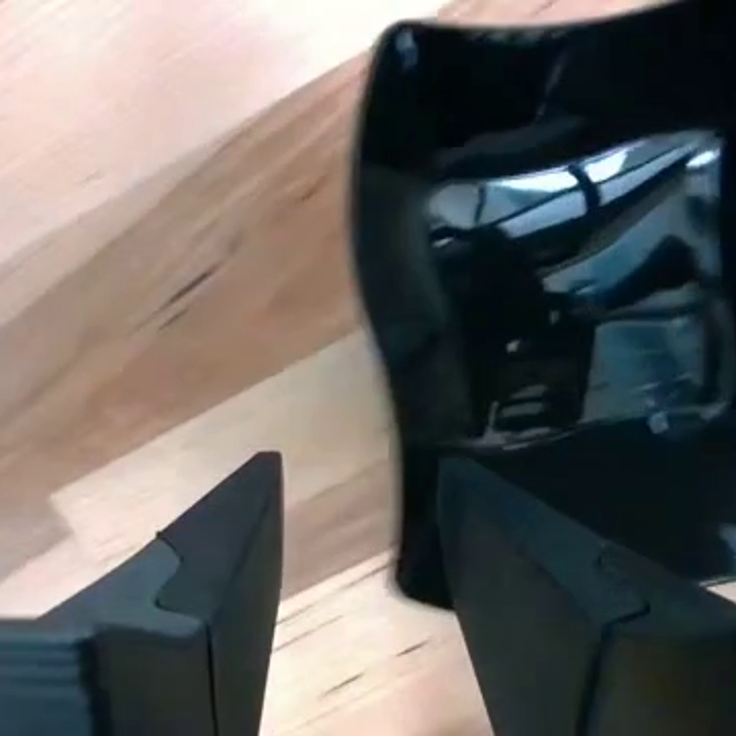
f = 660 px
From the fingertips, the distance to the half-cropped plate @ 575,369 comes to 0.051 m.
